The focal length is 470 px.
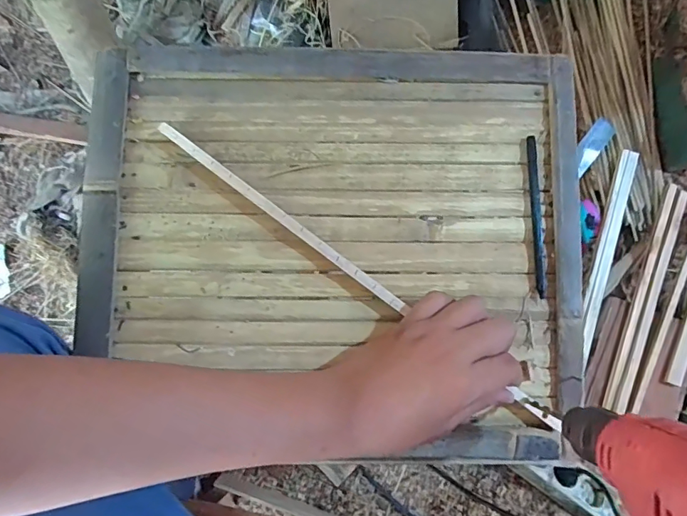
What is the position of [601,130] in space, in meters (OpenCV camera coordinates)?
(0.397, -0.195, 0.729)

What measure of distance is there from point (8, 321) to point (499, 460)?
36.3 centimetres

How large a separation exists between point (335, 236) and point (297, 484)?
19.20 inches

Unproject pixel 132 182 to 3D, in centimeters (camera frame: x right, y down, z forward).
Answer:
(-17.2, -6.2, 38.8)

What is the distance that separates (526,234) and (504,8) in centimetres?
50.6

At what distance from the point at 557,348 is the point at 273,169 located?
10.74 inches

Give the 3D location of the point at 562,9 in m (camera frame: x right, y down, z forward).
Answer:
(0.350, -0.396, 0.758)

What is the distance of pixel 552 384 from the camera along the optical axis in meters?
0.38

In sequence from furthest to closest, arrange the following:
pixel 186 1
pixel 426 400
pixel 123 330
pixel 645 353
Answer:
pixel 186 1, pixel 645 353, pixel 123 330, pixel 426 400

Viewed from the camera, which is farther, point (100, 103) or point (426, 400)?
point (100, 103)

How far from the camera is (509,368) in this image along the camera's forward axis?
0.33 meters

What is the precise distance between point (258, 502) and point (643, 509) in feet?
2.04

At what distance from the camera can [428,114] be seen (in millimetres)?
411

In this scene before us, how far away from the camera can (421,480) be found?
0.74 meters

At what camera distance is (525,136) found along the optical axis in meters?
0.41

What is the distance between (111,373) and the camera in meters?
0.28

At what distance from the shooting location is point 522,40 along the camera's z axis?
735 mm

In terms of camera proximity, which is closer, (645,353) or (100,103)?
(100,103)

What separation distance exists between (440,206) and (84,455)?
0.988 feet

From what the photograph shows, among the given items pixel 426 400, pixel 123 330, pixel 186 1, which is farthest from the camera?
pixel 186 1

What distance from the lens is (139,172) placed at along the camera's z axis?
392 mm

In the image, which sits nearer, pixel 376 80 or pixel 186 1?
pixel 376 80

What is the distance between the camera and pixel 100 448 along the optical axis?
0.846 feet
